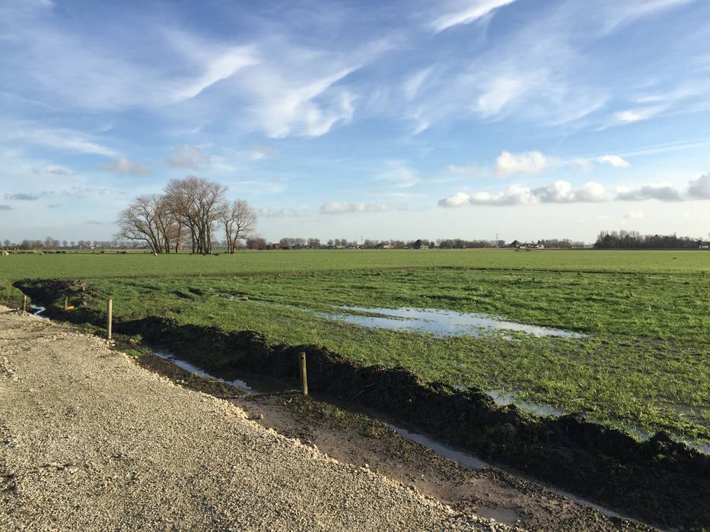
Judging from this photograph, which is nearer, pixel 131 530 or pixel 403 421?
pixel 131 530

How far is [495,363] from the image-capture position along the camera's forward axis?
41.9 feet

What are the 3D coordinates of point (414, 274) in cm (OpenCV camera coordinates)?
(602, 89, 4703)

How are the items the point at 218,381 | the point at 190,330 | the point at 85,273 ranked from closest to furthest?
the point at 218,381
the point at 190,330
the point at 85,273

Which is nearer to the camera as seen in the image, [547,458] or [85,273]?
[547,458]

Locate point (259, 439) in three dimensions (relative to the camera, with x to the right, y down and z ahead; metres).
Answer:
(-1.55, 2.81, 7.51)

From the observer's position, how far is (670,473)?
6648 millimetres

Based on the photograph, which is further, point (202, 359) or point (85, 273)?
point (85, 273)

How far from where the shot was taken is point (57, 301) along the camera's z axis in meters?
26.3

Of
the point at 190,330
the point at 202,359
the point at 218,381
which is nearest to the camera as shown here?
the point at 218,381

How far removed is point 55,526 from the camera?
512 cm

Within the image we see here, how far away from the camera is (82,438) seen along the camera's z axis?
7.41 meters

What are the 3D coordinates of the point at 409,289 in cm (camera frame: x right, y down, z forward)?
(387, 169, 3278)

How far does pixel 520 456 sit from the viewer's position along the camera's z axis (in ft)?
24.5

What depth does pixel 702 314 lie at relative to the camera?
2025 centimetres

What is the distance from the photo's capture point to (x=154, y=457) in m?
6.76

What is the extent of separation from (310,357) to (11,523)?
7655 millimetres

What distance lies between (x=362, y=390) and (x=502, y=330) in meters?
9.03

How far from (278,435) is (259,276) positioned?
128ft

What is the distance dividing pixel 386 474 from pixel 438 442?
1746 mm

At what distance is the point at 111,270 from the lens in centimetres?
5250

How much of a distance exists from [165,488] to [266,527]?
164 cm

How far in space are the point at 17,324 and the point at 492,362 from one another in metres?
18.1
